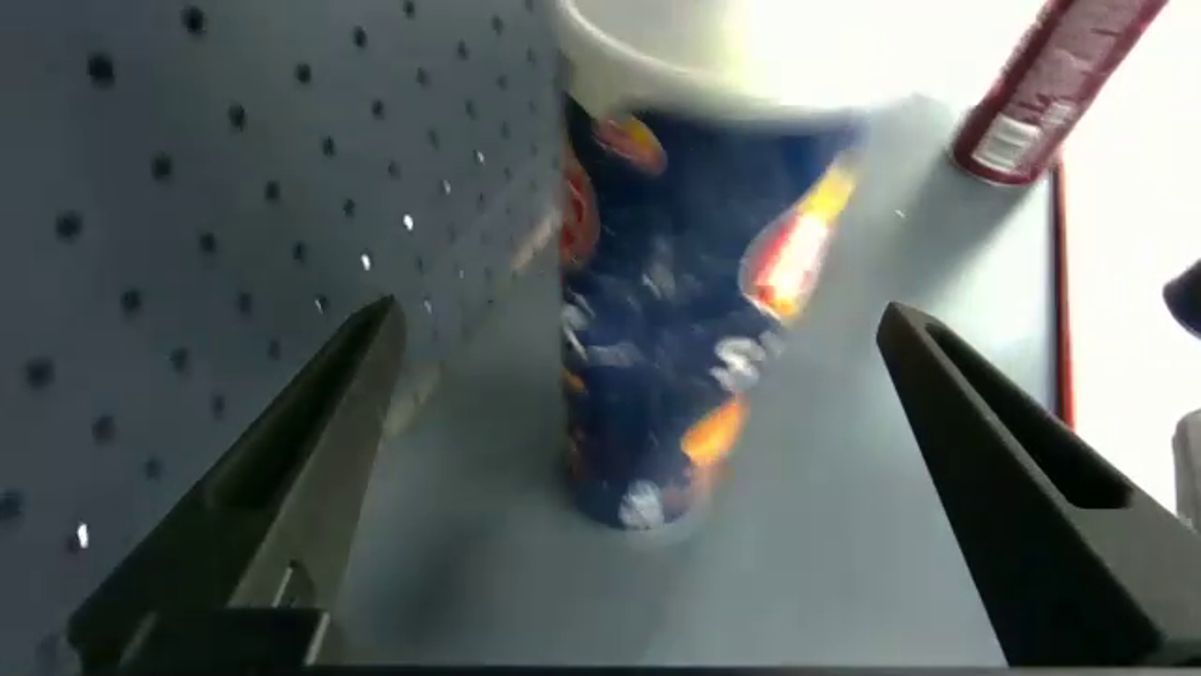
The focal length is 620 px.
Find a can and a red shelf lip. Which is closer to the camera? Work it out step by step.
Can: pixel (1081, 36), depth ≈ 34.7 cm
Red shelf lip: pixel (1064, 397), depth ≈ 30.8 cm
Comparison: 30.8 < 34.7
Answer: red shelf lip
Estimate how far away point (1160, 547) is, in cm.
7.3
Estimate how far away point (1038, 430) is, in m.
0.093
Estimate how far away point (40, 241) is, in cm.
13.5
